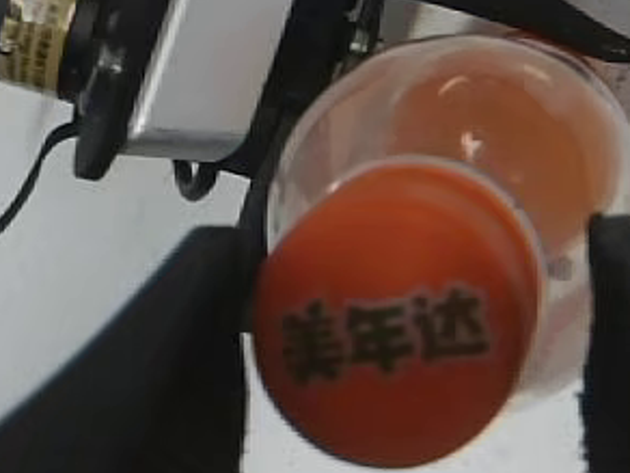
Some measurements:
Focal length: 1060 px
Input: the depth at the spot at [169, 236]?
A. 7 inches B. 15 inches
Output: B
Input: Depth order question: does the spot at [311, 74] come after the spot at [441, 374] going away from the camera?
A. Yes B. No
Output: A
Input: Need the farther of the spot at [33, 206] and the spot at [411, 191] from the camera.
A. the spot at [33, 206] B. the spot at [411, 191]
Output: A
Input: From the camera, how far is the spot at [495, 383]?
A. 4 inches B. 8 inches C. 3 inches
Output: A
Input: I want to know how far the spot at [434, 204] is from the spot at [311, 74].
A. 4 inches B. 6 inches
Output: B
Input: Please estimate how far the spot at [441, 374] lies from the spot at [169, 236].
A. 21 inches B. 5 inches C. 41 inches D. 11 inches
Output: D
